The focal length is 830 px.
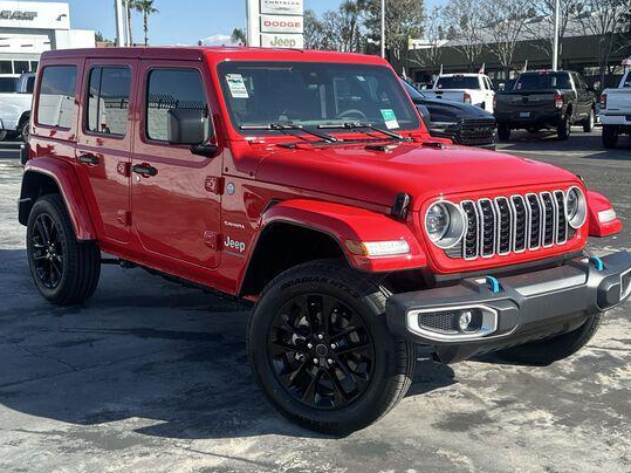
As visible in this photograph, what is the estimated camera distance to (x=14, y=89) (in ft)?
72.0

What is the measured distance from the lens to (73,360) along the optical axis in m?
5.24

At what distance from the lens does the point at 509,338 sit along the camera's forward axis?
153 inches

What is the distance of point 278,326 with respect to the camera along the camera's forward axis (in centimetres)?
419

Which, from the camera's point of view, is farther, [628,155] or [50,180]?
[628,155]

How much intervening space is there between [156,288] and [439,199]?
3772 mm

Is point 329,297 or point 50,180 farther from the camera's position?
point 50,180

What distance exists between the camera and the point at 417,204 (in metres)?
3.86

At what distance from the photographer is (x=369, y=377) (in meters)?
3.90

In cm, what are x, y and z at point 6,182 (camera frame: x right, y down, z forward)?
(-538, -95, 1444)

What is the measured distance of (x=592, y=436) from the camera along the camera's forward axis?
13.5ft

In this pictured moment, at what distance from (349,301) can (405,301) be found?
0.33 m

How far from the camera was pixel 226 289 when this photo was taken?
4757 mm

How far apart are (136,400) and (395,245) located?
178cm

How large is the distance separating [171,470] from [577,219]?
249 centimetres

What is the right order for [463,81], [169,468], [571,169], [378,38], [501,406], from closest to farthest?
[169,468]
[501,406]
[571,169]
[463,81]
[378,38]

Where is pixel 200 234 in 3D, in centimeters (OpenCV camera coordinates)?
(-67, -1, 488)

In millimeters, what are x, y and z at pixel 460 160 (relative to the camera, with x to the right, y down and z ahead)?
(768, -400, 4410)

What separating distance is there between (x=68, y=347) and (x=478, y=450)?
2.87 metres

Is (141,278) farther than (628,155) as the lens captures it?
No

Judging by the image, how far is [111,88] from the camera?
18.7 ft

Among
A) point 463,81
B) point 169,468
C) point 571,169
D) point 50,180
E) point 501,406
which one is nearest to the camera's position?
point 169,468

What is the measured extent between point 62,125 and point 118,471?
328 cm
